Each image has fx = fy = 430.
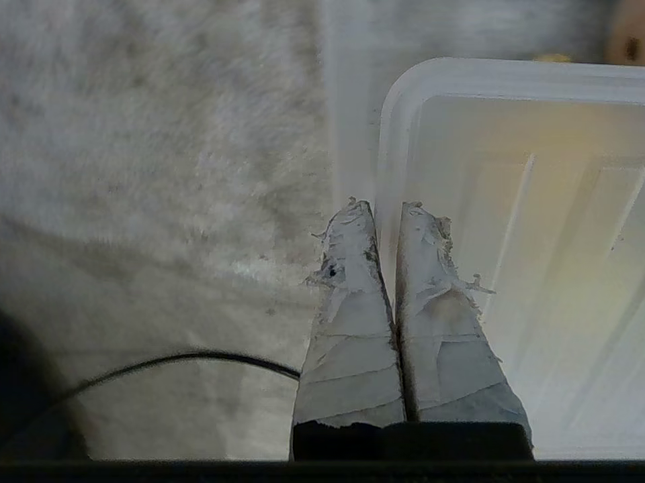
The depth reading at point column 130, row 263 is 33.0 centimeters.
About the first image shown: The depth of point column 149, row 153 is 26.4 centimeters.
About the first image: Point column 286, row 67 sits 21.8 centimeters from the camera.
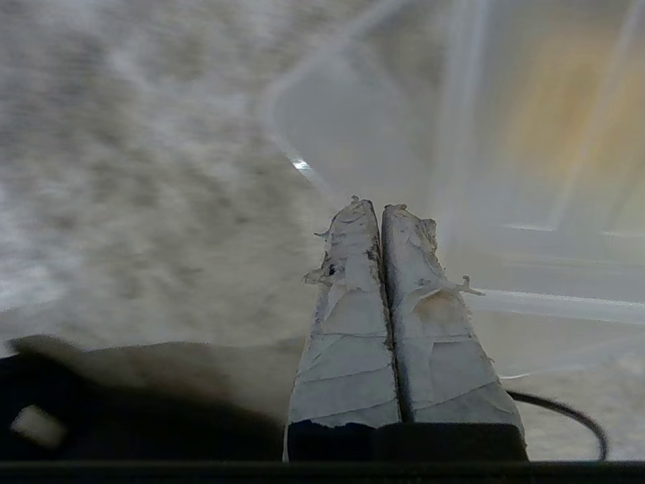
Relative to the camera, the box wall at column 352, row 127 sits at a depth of 23.4 centimeters.
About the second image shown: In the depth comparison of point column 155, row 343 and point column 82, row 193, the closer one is point column 82, row 193.
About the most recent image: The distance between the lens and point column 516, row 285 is 29.2 centimeters.
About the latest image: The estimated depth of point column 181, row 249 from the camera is 32.0 centimeters.
